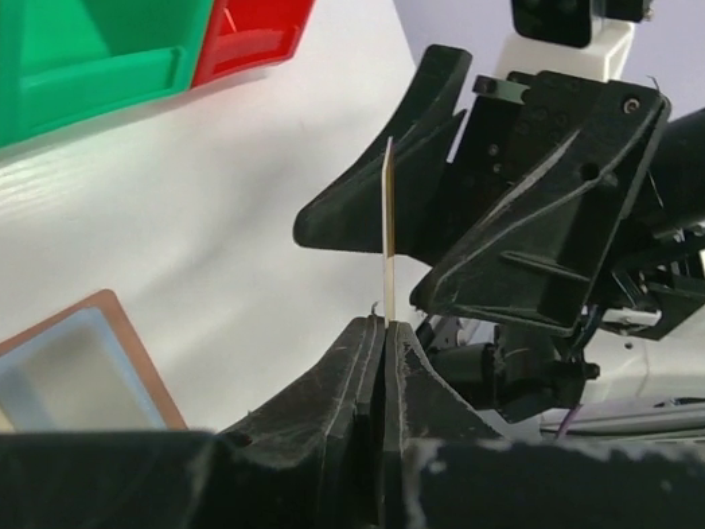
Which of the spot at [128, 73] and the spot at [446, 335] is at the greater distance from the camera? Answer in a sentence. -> It's the spot at [446, 335].
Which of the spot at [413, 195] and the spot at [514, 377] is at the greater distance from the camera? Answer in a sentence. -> It's the spot at [514, 377].
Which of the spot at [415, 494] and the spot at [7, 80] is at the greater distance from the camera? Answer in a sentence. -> It's the spot at [7, 80].
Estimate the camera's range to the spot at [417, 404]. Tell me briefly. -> Depth: 9 cm.
